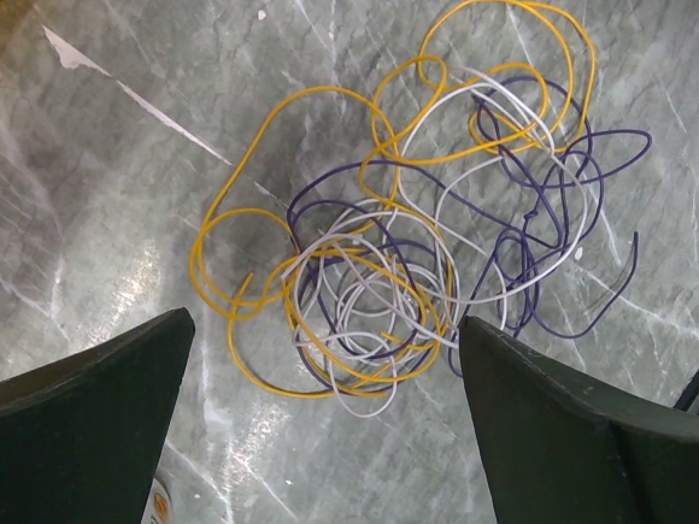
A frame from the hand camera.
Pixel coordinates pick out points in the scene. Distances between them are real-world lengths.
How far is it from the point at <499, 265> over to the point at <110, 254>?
21.1 cm
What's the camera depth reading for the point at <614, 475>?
6.5 cm
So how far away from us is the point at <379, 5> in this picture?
24.5 cm
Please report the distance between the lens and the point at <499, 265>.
27.9 cm
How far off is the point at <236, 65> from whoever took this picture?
23.2 cm
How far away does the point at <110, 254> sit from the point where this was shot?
22.8 cm
